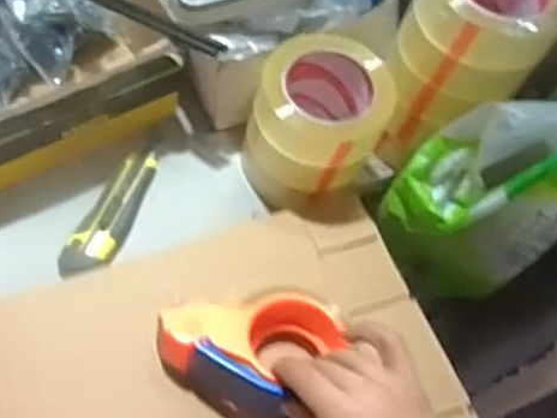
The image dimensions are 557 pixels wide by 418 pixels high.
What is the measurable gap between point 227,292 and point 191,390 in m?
0.089

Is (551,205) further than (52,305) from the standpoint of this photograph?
Yes

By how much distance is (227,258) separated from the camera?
0.630 m

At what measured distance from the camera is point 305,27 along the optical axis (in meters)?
0.725

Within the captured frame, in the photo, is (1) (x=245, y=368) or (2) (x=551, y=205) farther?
(2) (x=551, y=205)

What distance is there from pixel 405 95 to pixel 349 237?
13.6cm

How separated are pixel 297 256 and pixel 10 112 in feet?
0.908

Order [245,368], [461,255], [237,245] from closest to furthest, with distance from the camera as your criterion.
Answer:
[245,368]
[237,245]
[461,255]

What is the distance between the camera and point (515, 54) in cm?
63.2

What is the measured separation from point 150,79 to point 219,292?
20.2cm

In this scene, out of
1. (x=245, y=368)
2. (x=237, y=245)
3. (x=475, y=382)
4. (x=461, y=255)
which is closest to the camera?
(x=245, y=368)

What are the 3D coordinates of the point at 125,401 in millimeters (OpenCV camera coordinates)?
(-124, 156, 575)

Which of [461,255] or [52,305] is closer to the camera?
[52,305]

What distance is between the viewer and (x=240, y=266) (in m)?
0.634

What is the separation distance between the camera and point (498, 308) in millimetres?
955

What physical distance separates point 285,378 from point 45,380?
0.654 ft

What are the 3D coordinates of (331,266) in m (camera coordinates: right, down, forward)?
(0.044, 0.051, 0.667)

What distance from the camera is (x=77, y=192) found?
0.667m

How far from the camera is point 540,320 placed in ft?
3.053

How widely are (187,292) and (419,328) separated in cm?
19.8

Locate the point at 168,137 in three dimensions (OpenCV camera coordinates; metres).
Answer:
(-0.111, -0.071, 0.723)

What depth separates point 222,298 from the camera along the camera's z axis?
0.616 metres

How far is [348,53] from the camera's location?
0.637 m
